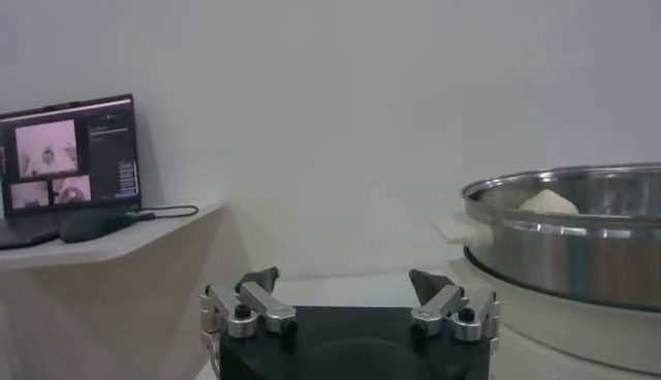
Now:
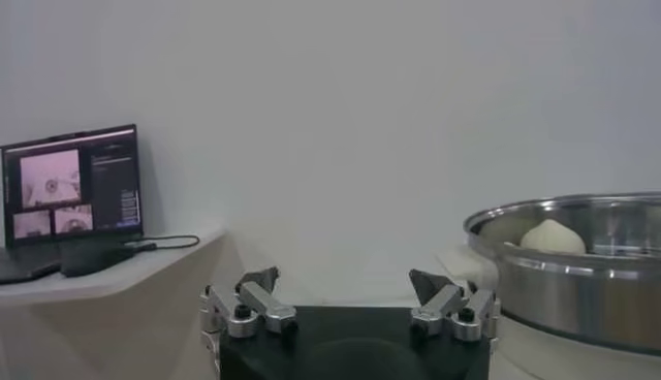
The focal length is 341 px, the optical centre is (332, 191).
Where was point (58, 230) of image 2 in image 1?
[56, 201]
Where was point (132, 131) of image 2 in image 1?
[129, 101]
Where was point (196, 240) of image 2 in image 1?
[195, 209]
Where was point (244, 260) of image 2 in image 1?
[242, 233]
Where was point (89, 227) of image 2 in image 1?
[87, 198]
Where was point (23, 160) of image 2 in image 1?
[18, 130]
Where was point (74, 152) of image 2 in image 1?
[70, 122]
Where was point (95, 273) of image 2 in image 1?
[94, 239]
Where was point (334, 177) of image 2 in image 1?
[332, 149]
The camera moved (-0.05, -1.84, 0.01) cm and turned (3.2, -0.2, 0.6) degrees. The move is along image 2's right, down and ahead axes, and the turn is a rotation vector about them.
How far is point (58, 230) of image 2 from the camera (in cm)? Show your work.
Match in image 1: (56, 201)
Lens distortion: small
With the camera's turn undone = (56, 201) rotated by (-3.2, 0.2, -0.6) degrees = (57, 223)
Parallax in y = 223 - 230 = -7 px, too small to triangulate
Depth ≈ 79.1 cm
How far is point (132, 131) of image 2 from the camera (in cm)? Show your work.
Match in image 1: (129, 101)
Lens distortion: small
With the camera's turn undone = (129, 101) rotated by (-3.2, 0.2, -0.6) degrees = (132, 123)
Parallax in y = 123 - 131 = -8 px, too small to triangulate
Depth ≈ 77.4 cm
